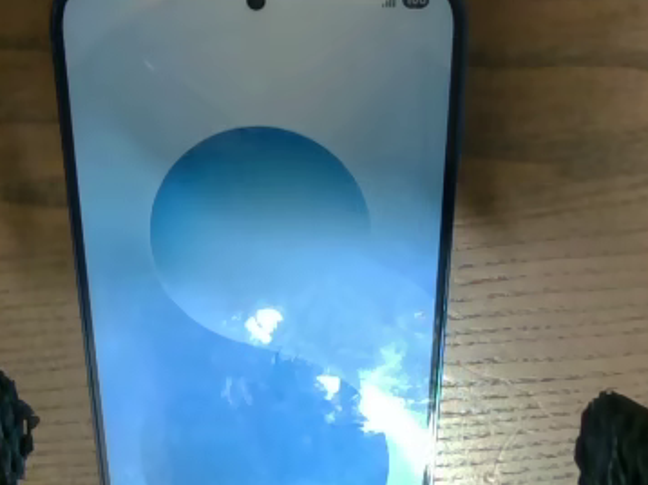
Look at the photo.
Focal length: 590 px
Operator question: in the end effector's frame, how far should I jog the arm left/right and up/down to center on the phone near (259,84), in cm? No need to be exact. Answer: 1 left / 5 up
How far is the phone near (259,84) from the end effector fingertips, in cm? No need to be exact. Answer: 6
